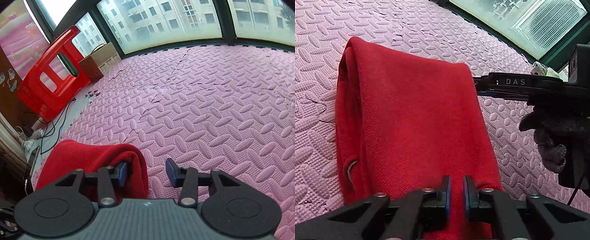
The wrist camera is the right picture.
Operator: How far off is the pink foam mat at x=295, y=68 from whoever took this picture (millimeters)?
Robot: The pink foam mat at x=295, y=68 sits about 210 mm away.
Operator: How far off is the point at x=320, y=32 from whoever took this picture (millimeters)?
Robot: The point at x=320, y=32 sits about 275 mm away.
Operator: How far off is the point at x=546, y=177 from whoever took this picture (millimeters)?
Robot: The point at x=546, y=177 sits about 365 mm away.
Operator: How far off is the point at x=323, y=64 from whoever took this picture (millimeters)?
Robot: The point at x=323, y=64 sits about 241 mm away.
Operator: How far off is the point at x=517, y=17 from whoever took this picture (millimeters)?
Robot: The point at x=517, y=17 sits about 813 mm away.
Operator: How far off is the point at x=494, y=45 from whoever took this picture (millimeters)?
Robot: The point at x=494, y=45 sits about 726 mm away.
